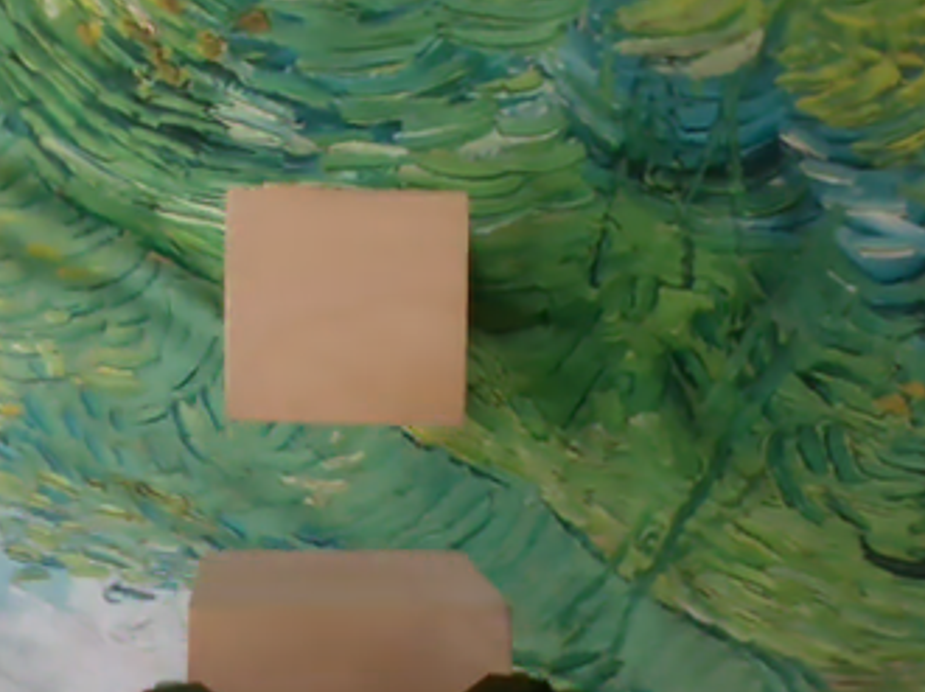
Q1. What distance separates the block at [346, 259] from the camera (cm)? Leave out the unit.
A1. 31.1

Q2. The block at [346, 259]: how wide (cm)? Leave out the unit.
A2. 6.0

